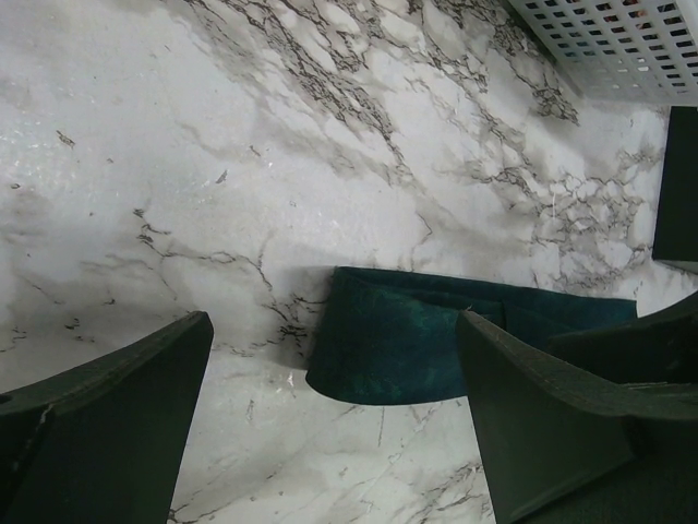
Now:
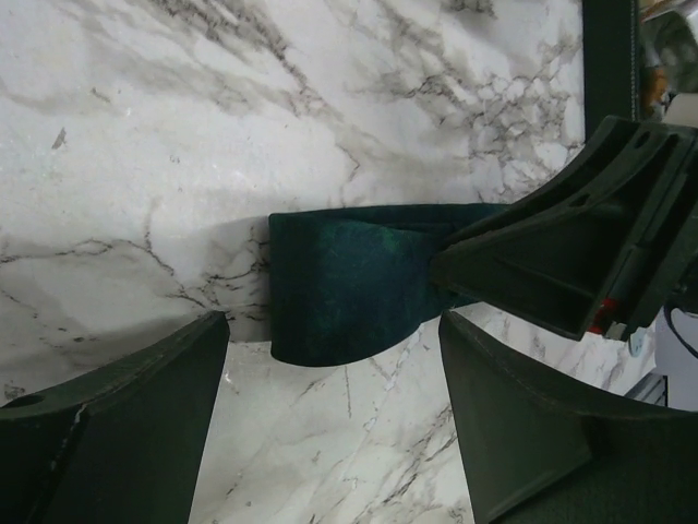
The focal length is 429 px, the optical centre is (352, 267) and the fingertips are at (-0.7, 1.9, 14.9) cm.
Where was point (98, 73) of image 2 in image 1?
[257, 135]
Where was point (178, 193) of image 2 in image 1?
[289, 229]
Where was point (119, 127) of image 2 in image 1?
[261, 174]
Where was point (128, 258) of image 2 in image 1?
[243, 270]
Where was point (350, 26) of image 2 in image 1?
[447, 120]
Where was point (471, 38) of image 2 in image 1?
[552, 140]
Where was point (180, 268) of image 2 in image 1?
[276, 286]
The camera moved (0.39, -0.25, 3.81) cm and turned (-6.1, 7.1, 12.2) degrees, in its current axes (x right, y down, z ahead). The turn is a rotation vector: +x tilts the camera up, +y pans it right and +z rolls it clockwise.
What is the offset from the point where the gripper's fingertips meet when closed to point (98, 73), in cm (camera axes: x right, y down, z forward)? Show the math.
Same point in image 1: (257, 135)
Lens distortion: small
Corrected for the turn = (257, 135) rotated by (6.1, -7.1, -12.2) degrees = (161, 108)
Shift in x = 161 − 98 = 63 px
Pixels from centre = 161 − 352 = -191 px
Depth = (focal length × move right − pixels from centre × move ahead) ÷ shift = (429 × 0.39 − (-191) × 3.81) ÷ 63 = (167.31 − (-727.71)) ÷ 63 = 895.02 ÷ 63 = 14.2 cm
Right of the camera = (x − centre x) × depth ÷ focal length = (98 − 352) × 14.2 ÷ 429 = -8.4 cm
Down from the camera = (y − centre y) × depth ÷ focal length = (73 − 267) × 14.2 ÷ 429 = -6.4 cm
Offset = (right, down, depth) − fingertips = (-8.4, -6.4, 14.2) − (-0.7, 1.9, 14.9) = (-7.7, -8.3, -0.7) cm
If I closed now, would that point be between the fingertips? no
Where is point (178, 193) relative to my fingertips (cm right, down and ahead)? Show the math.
Same point in image 1: (289, 229)
Lens distortion: small
Corrected for the turn = (289, 229) rotated by (6.1, -7.1, -12.2) degrees = (221, 202)
Shift in x = 221 − 178 = 43 px
Pixels from centre = 221 − 352 = -131 px
Depth = (focal length × move right − pixels from centre × move ahead) ÷ shift = (429 × 0.39 − (-131) × 3.81) ÷ 43 = (167.31 − (-499.11)) ÷ 43 = 666.42 ÷ 43 = 15.5 cm
Right of the camera = (x − centre x) × depth ÷ focal length = (178 − 352) × 15.5 ÷ 429 = -6.3 cm
Down from the camera = (y − centre y) × depth ÷ focal length = (193 − 267) × 15.5 ÷ 429 = -2.7 cm
Offset = (right, down, depth) − fingertips = (-6.3, -2.7, 15.5) − (-0.7, 1.9, 14.9) = (-5.6, -4.6, 0.6) cm
If I closed now, would that point be between the fingertips? no
